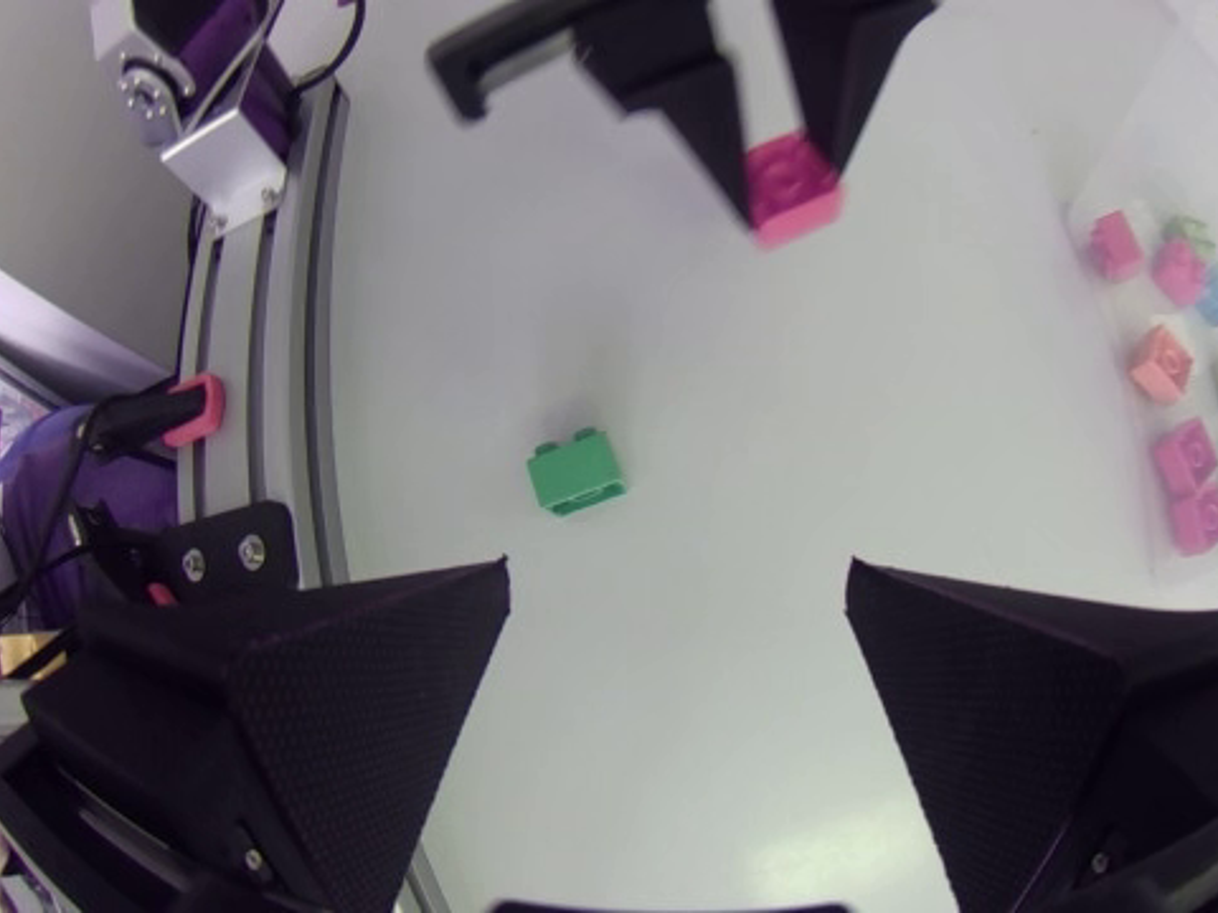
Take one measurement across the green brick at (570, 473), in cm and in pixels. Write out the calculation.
True size: about 3.2 cm
Opposite edges: (533, 487), (614, 458)
Size in pixels = sqrt((614 - 533)^2 + (487 - 458)^2) = 86 px
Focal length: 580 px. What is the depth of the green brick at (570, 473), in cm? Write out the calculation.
Depth = focal length * true size / size in pixels = 580 * 3.2 / 86 = 21.6 cm
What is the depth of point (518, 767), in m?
0.205
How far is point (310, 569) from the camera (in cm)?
19.3
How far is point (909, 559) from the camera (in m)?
0.229
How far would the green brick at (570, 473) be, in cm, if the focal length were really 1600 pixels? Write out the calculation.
Depth = focal length * true size / size in pixels = 1600 * 3.2 / 86 = 59.5 cm
